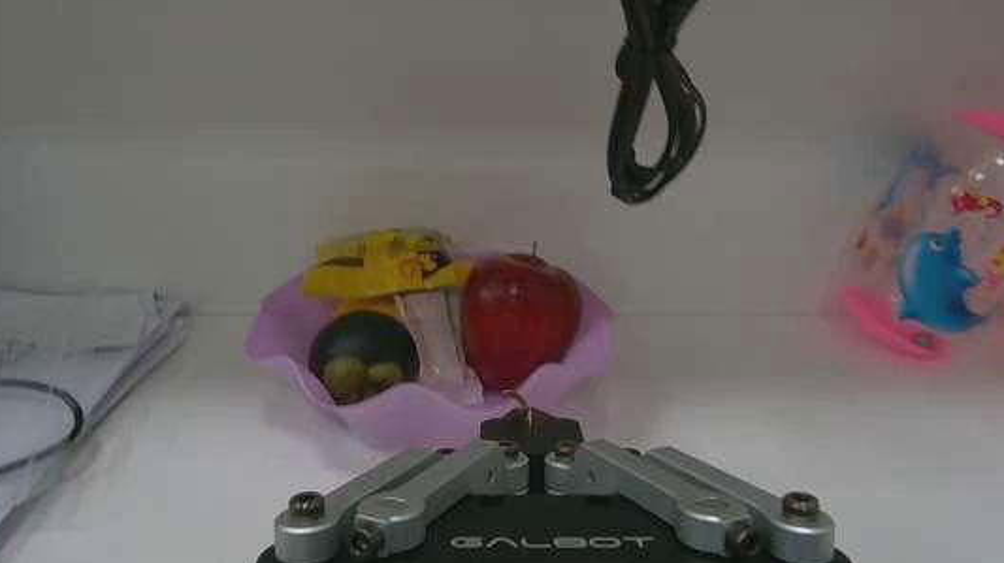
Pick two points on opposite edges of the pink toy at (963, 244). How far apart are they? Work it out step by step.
Actual size ≈ 14.0 cm
Endpoints: (948, 128), (975, 326)
Apparent size = sqrt((975 - 948)^2 + (326 - 128)^2) = 200 px
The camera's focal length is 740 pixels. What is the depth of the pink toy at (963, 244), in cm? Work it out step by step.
Depth = focal length * actual size / apparent size = 740 * 14.0 / 200 = 51.8 cm
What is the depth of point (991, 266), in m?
0.469
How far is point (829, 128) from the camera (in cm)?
53.4
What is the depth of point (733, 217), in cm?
55.4
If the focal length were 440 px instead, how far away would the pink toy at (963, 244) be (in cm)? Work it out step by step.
Depth = focal length * actual size / apparent size = 440 * 14.0 / 200 = 30.8 cm
